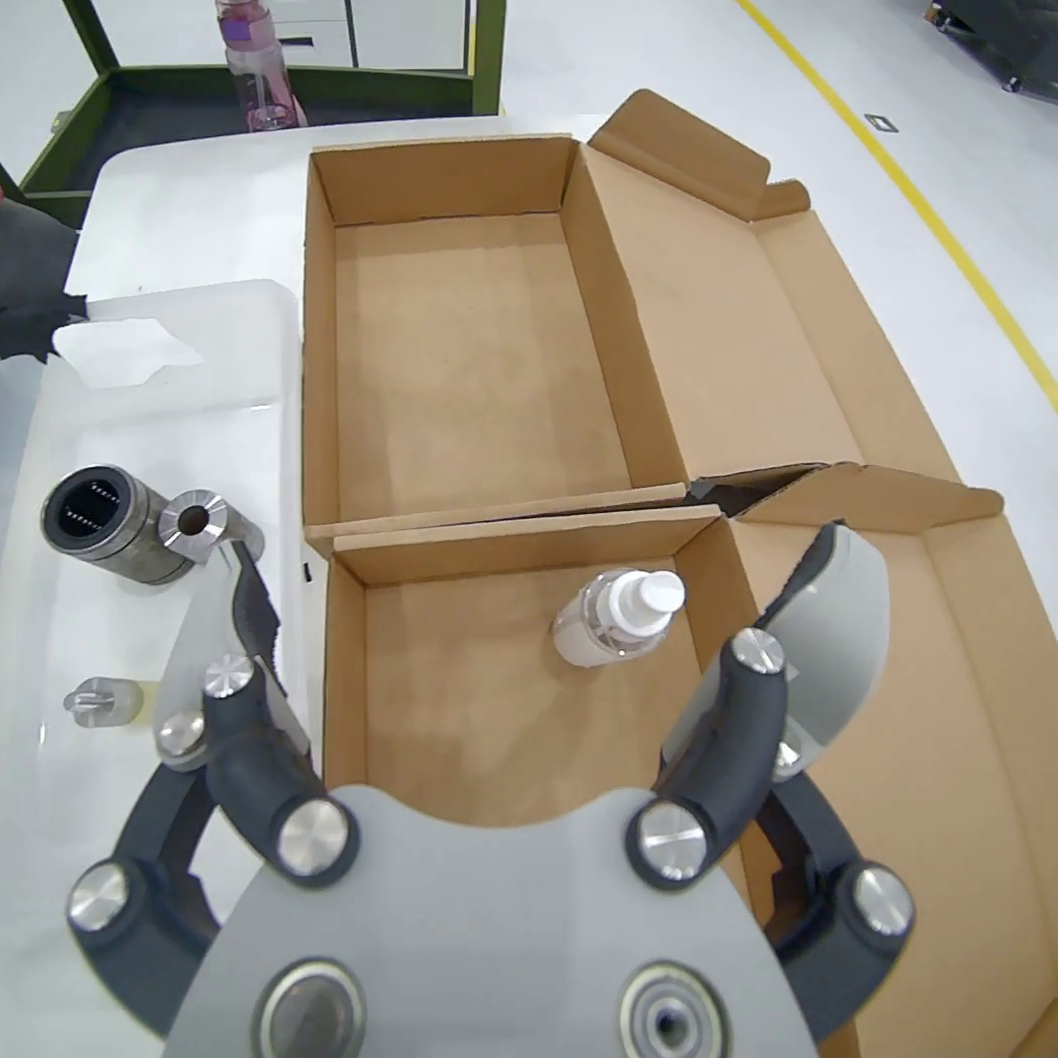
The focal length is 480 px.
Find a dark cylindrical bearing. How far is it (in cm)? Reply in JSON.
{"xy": [118, 538], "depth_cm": 24.5}
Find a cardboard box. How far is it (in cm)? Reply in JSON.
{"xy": [965, 780], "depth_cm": 26.6}
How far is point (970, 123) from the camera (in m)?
1.829
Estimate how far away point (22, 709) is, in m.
0.271
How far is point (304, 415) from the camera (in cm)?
27.2
